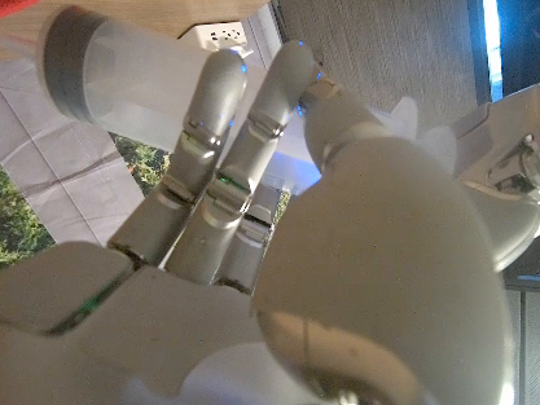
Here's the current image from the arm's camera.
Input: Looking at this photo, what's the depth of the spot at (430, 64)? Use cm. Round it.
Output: Around 149 centimeters.
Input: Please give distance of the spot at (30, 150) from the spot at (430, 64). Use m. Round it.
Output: About 1.67 meters apart.
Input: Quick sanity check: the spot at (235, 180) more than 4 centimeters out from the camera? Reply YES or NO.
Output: YES.
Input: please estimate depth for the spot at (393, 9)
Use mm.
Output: Close to 1485 millimeters.
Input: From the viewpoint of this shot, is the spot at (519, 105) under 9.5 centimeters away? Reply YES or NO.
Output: NO.
